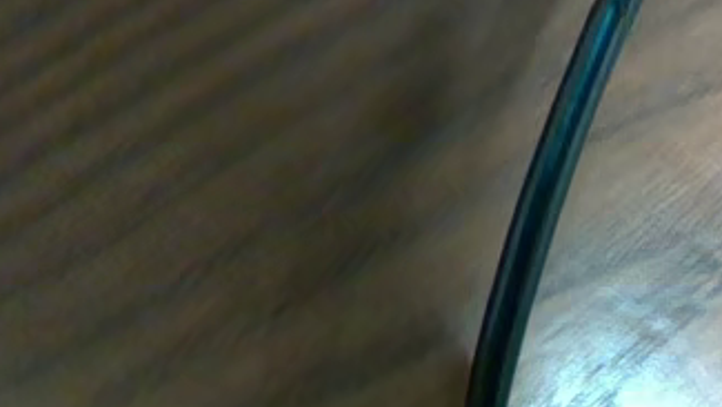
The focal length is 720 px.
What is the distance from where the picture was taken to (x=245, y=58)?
0.08 meters

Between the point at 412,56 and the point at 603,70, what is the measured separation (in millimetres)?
22

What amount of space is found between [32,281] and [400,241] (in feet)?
0.14

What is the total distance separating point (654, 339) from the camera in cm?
8.9

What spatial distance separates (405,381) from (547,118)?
37 mm

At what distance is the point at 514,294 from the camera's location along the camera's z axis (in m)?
0.09

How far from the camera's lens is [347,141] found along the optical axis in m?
0.09

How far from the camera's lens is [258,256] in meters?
0.09

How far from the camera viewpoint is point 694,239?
87 millimetres

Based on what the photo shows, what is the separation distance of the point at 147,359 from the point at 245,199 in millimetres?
23

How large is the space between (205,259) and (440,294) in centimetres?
2.8

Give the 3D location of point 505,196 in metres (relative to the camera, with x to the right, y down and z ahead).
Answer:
(0.017, -0.001, 0.086)

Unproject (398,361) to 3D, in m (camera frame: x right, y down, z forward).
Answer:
(0.005, 0.020, 0.089)

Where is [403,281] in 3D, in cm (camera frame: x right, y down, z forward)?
(0.5, 0.9, 8.8)

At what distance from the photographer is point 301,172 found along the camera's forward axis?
0.09 m

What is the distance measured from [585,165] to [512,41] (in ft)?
0.06

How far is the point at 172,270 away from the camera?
87mm

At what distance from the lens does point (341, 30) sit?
83 millimetres
